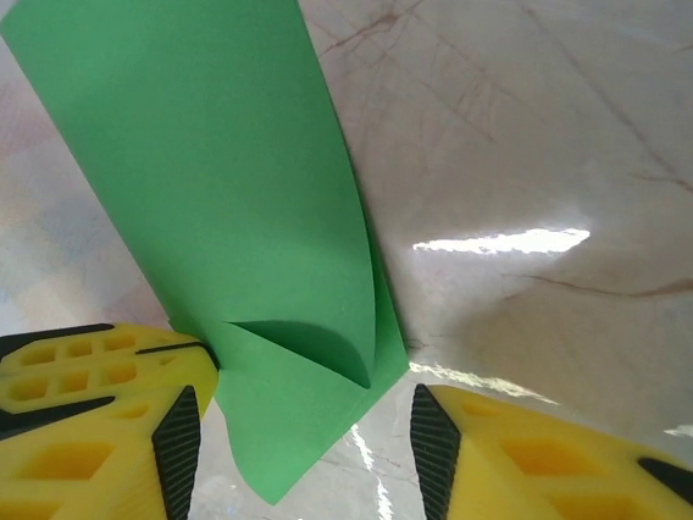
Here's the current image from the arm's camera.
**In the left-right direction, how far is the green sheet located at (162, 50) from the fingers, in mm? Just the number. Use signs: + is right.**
-30

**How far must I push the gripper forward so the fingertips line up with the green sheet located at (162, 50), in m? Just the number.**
0.04

